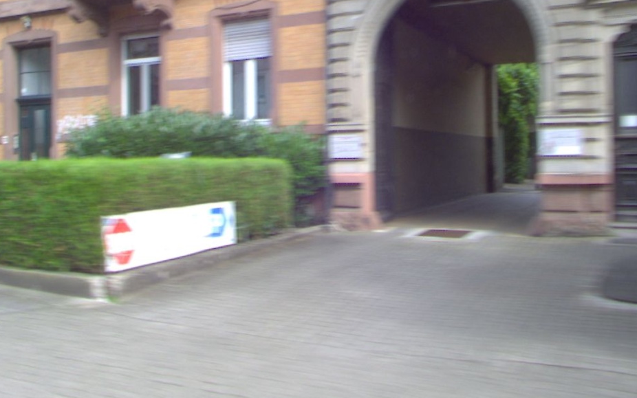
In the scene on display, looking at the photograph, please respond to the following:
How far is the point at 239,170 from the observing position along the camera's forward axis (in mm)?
9129

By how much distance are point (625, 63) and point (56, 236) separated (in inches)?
327

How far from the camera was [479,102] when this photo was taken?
22.0m

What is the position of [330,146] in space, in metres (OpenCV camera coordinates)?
(0.20, -0.88, 11.66)

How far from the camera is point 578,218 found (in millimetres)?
10068

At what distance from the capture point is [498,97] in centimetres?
2359

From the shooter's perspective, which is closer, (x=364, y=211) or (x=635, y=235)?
(x=635, y=235)

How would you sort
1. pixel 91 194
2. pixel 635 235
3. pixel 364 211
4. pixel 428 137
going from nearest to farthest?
pixel 91 194, pixel 635 235, pixel 364 211, pixel 428 137

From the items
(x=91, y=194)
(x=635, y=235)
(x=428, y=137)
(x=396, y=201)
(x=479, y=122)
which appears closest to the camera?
(x=91, y=194)

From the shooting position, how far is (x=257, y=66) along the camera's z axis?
1307 centimetres

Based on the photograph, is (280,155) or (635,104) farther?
(280,155)

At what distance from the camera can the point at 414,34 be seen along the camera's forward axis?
608 inches

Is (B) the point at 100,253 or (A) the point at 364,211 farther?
(A) the point at 364,211

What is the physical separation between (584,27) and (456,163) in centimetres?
905

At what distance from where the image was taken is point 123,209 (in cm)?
707

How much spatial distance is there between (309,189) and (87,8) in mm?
5936

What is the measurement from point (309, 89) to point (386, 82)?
155cm

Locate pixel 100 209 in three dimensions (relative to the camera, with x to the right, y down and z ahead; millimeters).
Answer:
(-2194, 102, 6737)

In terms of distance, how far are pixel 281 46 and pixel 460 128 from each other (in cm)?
882

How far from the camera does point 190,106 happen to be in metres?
13.1

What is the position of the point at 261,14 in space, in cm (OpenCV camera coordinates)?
(-107, -332, 1237)

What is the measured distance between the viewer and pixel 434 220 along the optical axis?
1305 centimetres

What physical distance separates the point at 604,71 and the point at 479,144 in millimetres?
11870
